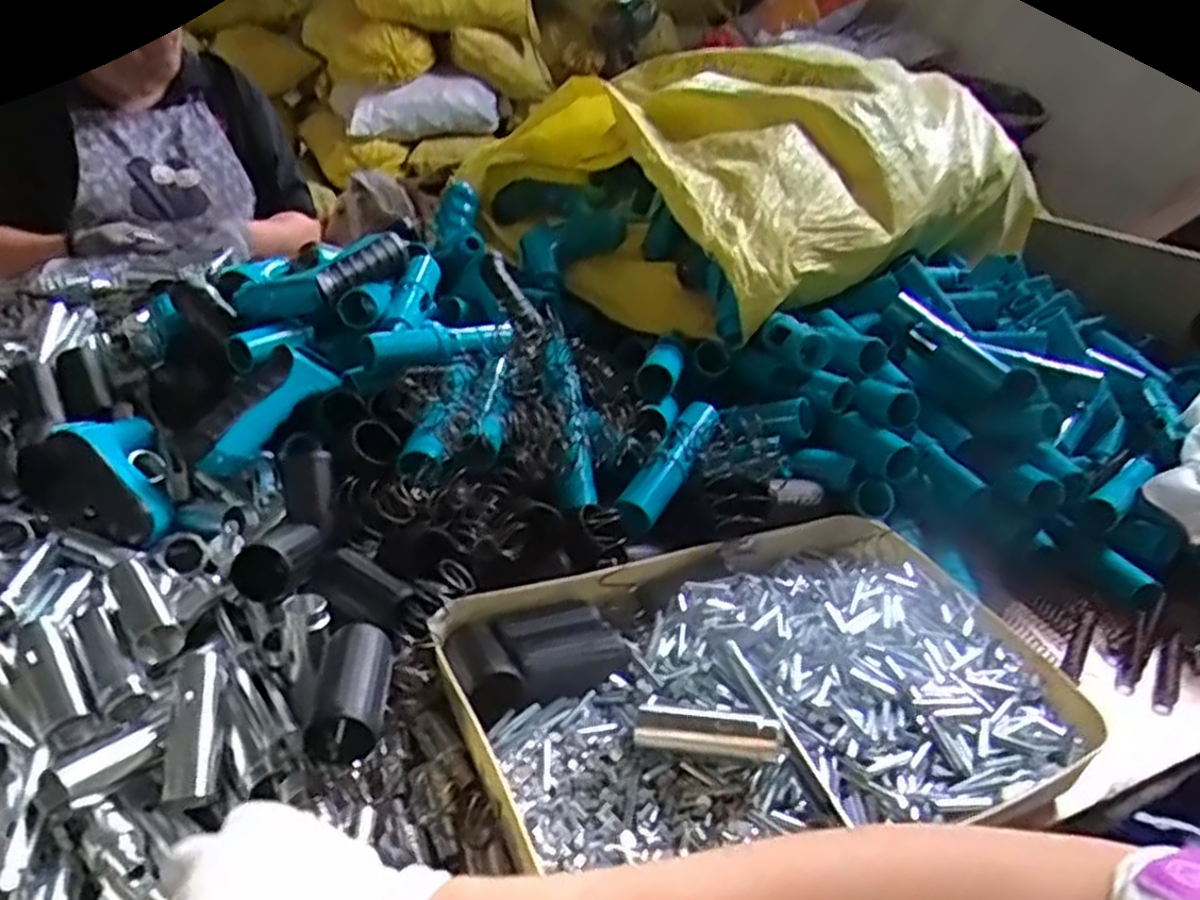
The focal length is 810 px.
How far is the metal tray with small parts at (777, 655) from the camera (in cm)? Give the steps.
Endpoints: (461, 736), (1064, 676)
Physical size ≈ 33.5 cm
Size in the image = √((1064 − 461)² + (736 − 676)²) = 606 px
Depth = focal length × physical size / size in the image = 810 × 33.5 / 606 = 44.8 cm
